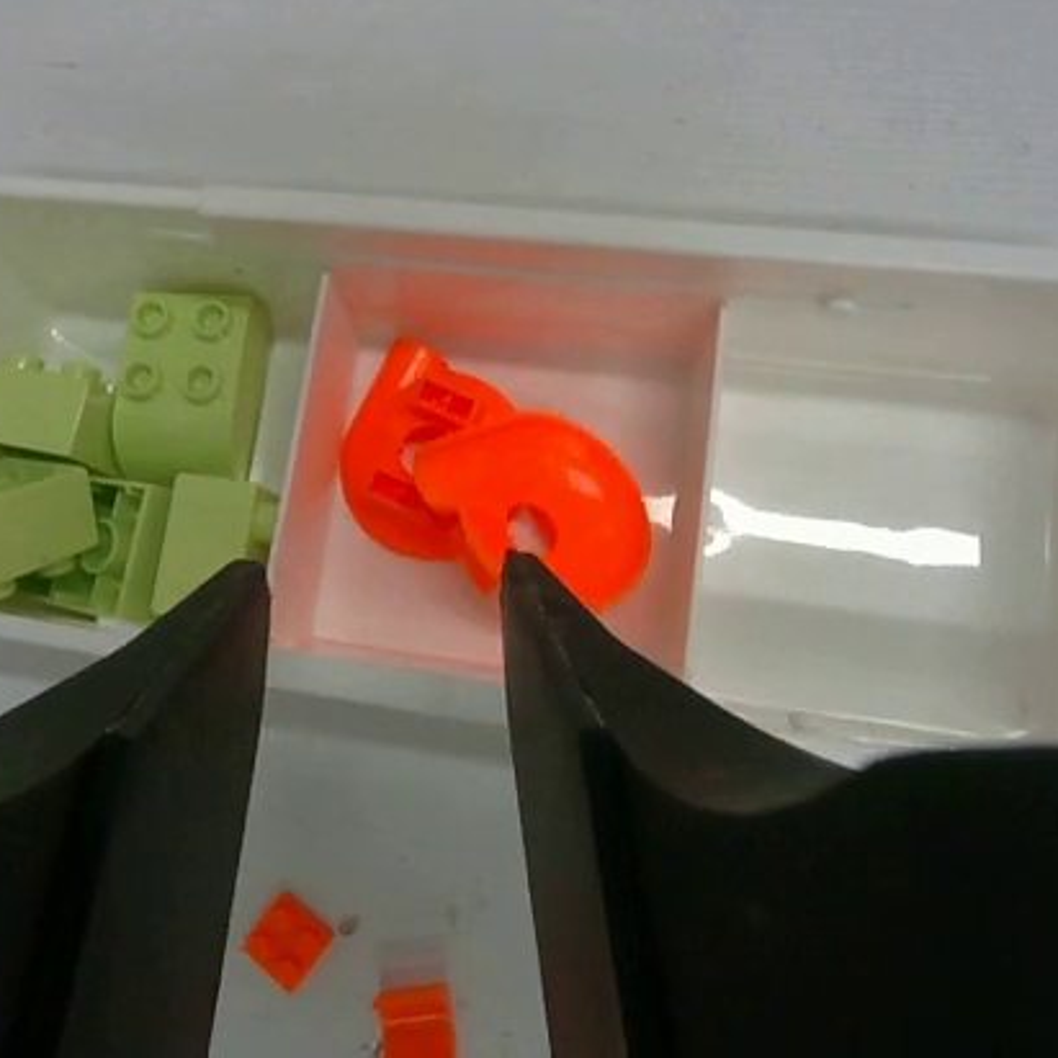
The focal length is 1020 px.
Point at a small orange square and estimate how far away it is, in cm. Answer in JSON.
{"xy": [292, 935], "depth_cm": 23.5}
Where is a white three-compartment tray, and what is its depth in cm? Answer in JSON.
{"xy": [938, 472], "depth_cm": 23.3}
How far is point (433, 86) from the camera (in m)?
0.281
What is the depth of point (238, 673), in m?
0.119
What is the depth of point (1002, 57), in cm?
25.6
